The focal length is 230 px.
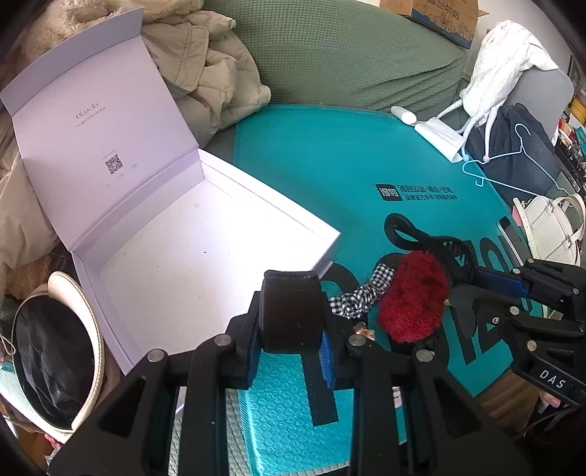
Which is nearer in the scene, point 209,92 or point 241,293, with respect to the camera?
point 241,293

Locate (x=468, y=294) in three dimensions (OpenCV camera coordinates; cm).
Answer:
(11.3, 3.7, 10.5)

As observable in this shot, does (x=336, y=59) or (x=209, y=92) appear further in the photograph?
(x=336, y=59)

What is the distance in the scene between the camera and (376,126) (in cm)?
46.7

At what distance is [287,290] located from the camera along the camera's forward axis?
9.5cm

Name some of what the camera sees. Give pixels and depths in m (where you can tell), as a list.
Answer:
- checked scrunchie [360,297]: 0.204 m
- phone [512,238]
- cream hat [55,352]
- hanger [512,161]
- red fluffy scrunchie [412,297]: 0.179 m
- white bag [553,227]

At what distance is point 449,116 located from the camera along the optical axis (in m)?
0.564

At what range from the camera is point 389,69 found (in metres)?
0.462

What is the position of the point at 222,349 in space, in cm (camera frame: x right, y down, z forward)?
(-2.5, 4.1, 7.2)

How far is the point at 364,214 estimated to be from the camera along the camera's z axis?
0.996 ft

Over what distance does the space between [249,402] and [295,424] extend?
0.048 m

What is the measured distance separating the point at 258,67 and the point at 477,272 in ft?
1.922

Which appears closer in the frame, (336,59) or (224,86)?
(224,86)

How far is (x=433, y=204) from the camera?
0.332 metres

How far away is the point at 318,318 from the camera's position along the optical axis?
0.295 ft

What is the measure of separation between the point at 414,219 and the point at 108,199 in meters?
0.420

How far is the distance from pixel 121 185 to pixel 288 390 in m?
0.291

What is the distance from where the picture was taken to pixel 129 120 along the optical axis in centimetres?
20.2
